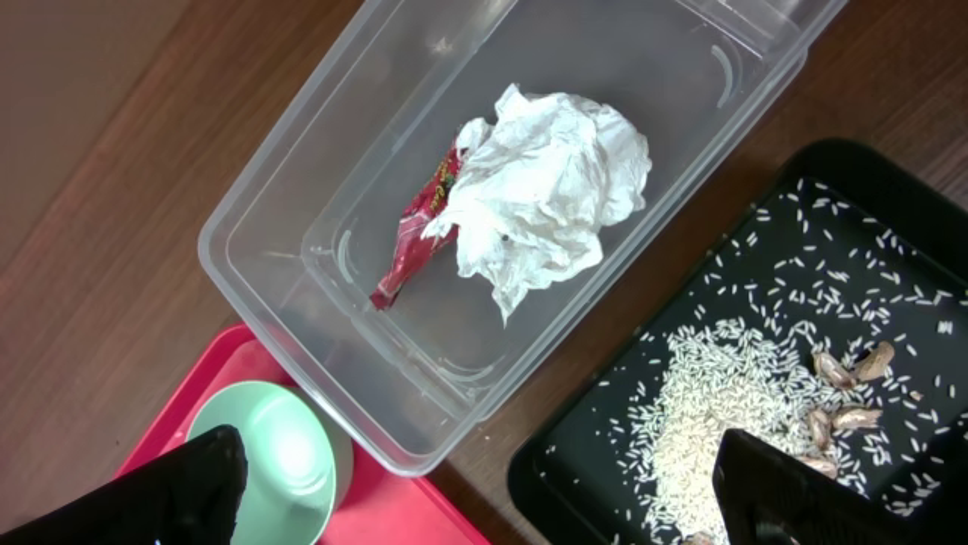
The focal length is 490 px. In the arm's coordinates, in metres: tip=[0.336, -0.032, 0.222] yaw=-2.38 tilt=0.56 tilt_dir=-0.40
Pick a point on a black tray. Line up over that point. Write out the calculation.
Black tray: at (572, 498)
Where the gripper would land: (568, 353)
Offset right in the picture ≈ 0.001 m
Offset up in the picture ≈ -0.093 m
Picture right, in the arm's axes = (cos(yaw), sin(yaw)) = (cos(-2.38), sin(-2.38)) = (-0.724, -0.690)
Picture up, in the arm's axes = (-sin(yaw), cos(yaw)) = (0.690, -0.724)
Move = offset right · picture right + offset up · picture up = 0.001 · (-0.724, -0.690) + (-0.093) · (0.690, -0.724) = (-0.065, 0.067) m
New position = tip + move = (0.336, -0.032) + (-0.065, 0.067) = (0.271, 0.035) m
Distance to move = √((-0.065)² + 0.067²) = 0.093 m
Lined up before the move (within 0.02 m)? 0.093 ≥ 0.02, so no
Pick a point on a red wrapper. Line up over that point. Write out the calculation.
Red wrapper: at (415, 250)
Where the gripper would land: (568, 353)
Offset right in the picture ≈ -0.099 m
Offset up in the picture ≈ 0.068 m
Picture right, in the arm's axes = (cos(yaw), sin(yaw)) = (cos(-2.38), sin(-2.38)) = (-0.724, -0.690)
Picture up, in the arm's axes = (-sin(yaw), cos(yaw)) = (0.690, -0.724)
Move = offset right · picture right + offset up · picture up = -0.099 · (-0.724, -0.690) + 0.068 · (0.690, -0.724) = (0.119, 0.019) m
New position = tip + move = (0.336, -0.032) + (0.119, 0.019) = (0.455, -0.013) m
Distance to move = √(0.119² + 0.019²) = 0.121 m
Lined up before the move (within 0.02 m)? 0.121 ≥ 0.02, so no
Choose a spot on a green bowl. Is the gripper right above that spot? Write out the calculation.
Green bowl: at (288, 506)
Where the gripper would land: (568, 353)
Offset right in the picture ≈ -0.195 m
Offset up in the picture ≈ -0.110 m
Picture right, in the arm's axes = (cos(yaw), sin(yaw)) = (cos(-2.38), sin(-2.38)) = (-0.724, -0.690)
Picture up, in the arm's axes = (-sin(yaw), cos(yaw)) = (0.690, -0.724)
Move = offset right · picture right + offset up · picture up = -0.195 · (-0.724, -0.690) + (-0.110) · (0.690, -0.724) = (0.065, 0.214) m
New position = tip + move = (0.336, -0.032) + (0.065, 0.214) = (0.401, 0.182) m
Distance to move = √(0.065² + 0.214²) = 0.224 m
Lined up (within 0.02 m)? 0.224 ≥ 0.02, so no
